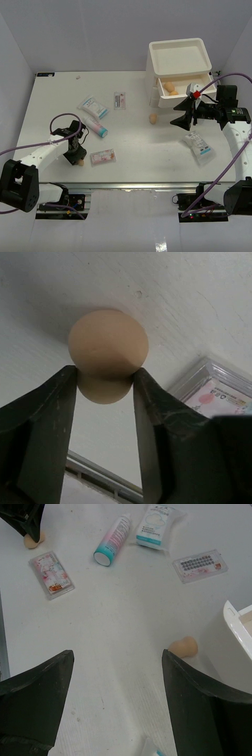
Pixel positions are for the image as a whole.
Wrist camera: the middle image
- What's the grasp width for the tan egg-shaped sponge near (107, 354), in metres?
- 0.037 metres.
